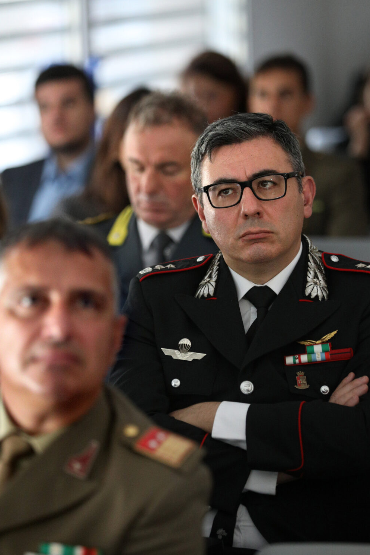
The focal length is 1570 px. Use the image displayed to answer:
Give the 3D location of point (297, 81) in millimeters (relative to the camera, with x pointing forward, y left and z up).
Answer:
(8963, -642, 1116)

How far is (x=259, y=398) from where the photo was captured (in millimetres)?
3645

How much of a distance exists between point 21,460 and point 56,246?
1.14 ft

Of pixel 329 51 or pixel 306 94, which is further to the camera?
pixel 329 51

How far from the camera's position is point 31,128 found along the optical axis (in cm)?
1057

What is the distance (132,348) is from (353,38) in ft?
41.5

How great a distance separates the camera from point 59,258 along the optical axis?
2.45 meters

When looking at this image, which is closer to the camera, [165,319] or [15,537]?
[15,537]

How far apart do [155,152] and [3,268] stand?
120 inches

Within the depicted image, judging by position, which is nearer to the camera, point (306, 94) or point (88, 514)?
point (88, 514)

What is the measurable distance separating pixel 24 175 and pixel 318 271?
16.7 feet

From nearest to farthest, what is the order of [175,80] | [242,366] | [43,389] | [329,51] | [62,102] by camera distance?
[43,389] → [242,366] → [62,102] → [175,80] → [329,51]

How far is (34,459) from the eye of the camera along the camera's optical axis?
243cm

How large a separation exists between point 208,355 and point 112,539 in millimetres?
1460

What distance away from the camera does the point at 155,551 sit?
2307mm

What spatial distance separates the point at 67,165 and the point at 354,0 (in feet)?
25.5

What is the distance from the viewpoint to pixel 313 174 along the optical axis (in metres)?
8.49

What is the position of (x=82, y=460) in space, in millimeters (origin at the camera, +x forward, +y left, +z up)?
(2436, 158, -283)

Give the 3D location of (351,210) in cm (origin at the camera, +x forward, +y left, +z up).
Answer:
(831, -88, 35)

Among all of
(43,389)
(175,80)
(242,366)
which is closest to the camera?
(43,389)

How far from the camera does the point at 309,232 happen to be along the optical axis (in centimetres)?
852

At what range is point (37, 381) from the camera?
7.73 ft

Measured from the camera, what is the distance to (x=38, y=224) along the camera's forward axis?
8.40 feet
